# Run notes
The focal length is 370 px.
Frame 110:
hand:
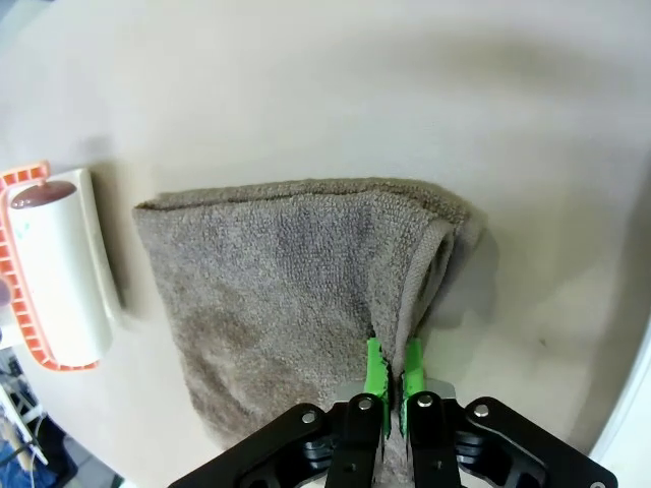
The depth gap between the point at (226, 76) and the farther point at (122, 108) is 0.032 metres.
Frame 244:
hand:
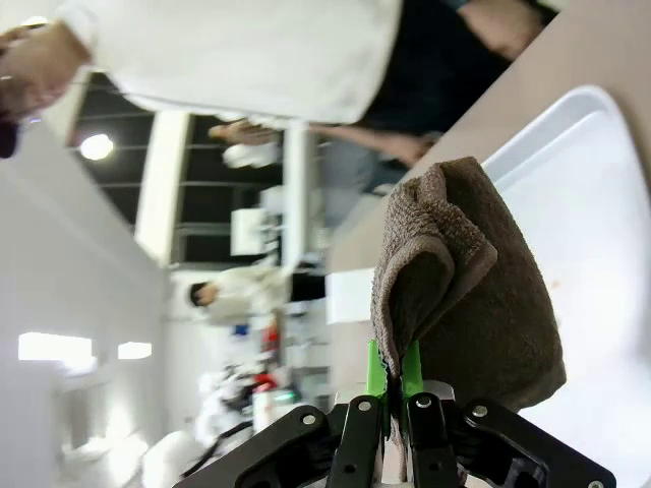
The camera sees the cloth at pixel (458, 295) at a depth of 0.129 metres.
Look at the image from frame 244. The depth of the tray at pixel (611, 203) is 0.235 metres.
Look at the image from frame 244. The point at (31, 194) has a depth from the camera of 1.905 metres.
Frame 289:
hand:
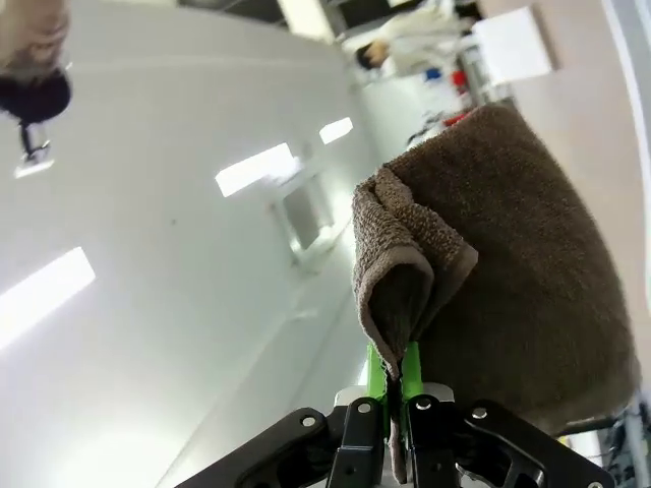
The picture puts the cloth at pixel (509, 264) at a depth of 0.138 metres.
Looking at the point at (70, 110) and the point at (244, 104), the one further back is the point at (244, 104).
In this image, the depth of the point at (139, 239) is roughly 1.790 metres.
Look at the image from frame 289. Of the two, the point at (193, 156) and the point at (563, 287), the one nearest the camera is the point at (563, 287).
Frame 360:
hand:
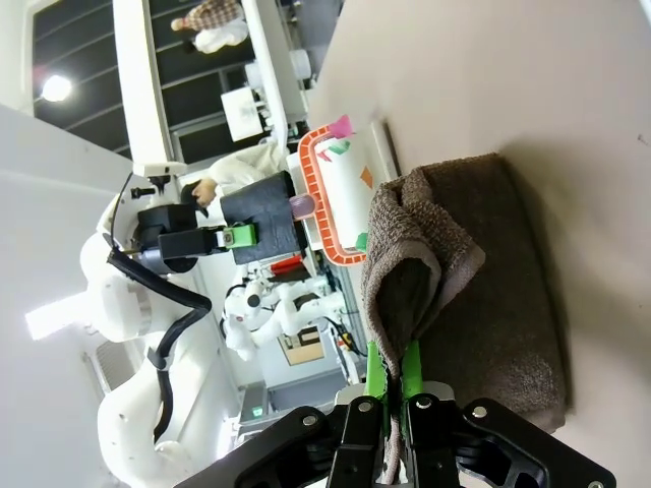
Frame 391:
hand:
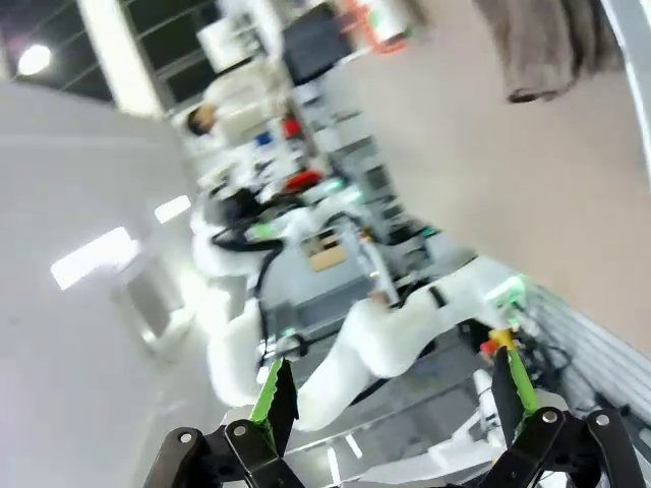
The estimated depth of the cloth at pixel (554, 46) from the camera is 0.214 metres.
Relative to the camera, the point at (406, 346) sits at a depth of 0.724 metres.
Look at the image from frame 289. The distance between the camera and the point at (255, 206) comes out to 2.730 metres.
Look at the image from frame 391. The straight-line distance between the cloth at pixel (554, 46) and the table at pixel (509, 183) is 0.199 metres.
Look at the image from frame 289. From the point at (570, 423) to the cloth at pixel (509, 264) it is 0.078 metres.
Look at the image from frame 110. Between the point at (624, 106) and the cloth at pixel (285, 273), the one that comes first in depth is the point at (624, 106).
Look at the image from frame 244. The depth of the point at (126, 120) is 5.995 metres.
